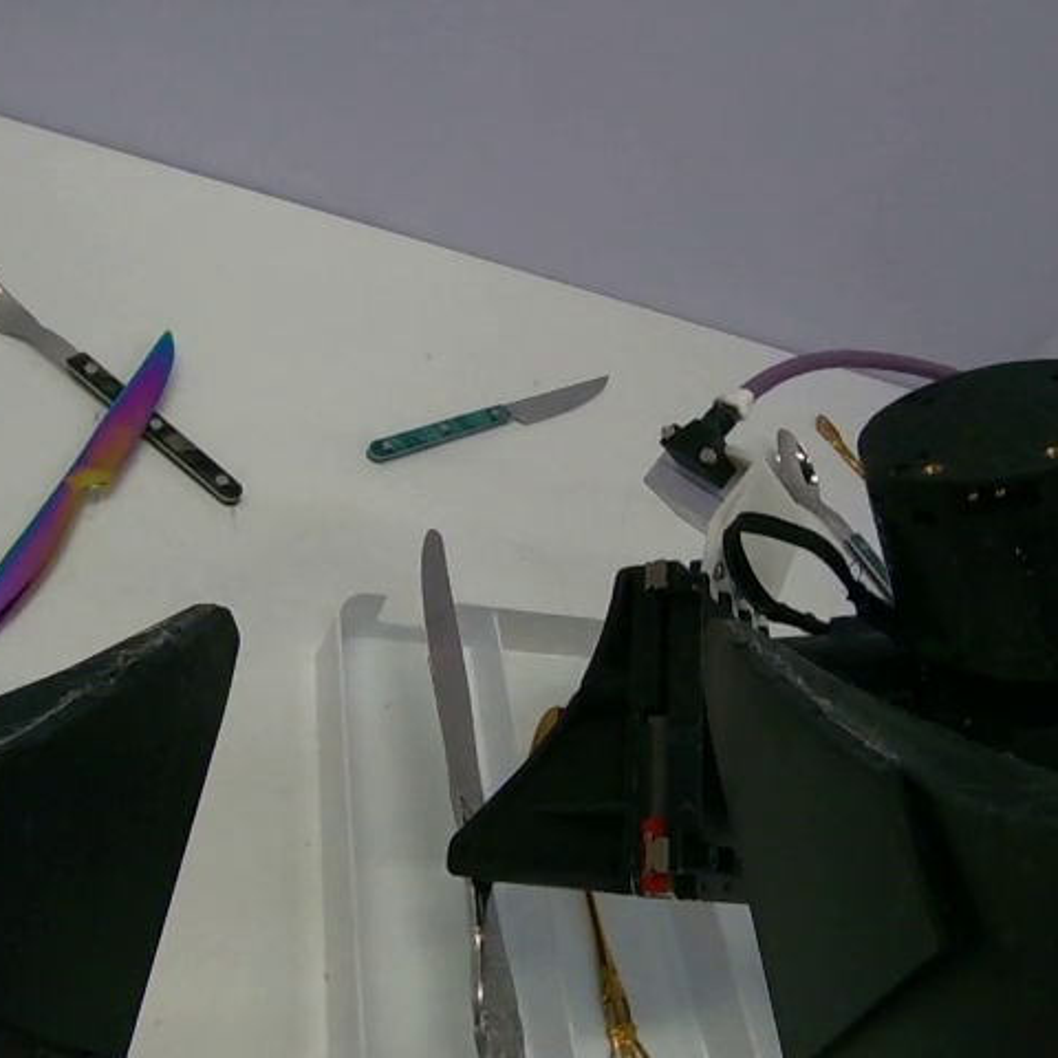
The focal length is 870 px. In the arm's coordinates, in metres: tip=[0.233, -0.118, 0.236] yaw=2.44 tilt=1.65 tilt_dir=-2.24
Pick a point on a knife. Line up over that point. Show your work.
Knife: pixel (450, 708)
Spot straight below the gripper: (206, 999)
Gap right in the image ≈ 0.077 m
Gap up in the image ≈ 0.126 m
Image right, in the arm's axes = (cos(yaw), sin(yaw)) = (cos(2.44), sin(2.44)) = (-0.764, 0.645)
Image up, in the arm's axes = (-sin(yaw), cos(yaw)) = (-0.645, -0.764)
Move = gap right * image right + gap up * image up = 0.077 * (-0.764, 0.645) + 0.126 * (-0.645, -0.764) = (-0.140, -0.047) m
Target = tip + move = (0.233, -0.118) + (-0.140, -0.047) = (0.093, -0.165) m
Distance to move = sqrt((-0.140)^2 + (-0.047)^2) = 0.148 m
Lined up before moving (within 0.02 m)? 0.148 >= 0.02, so no
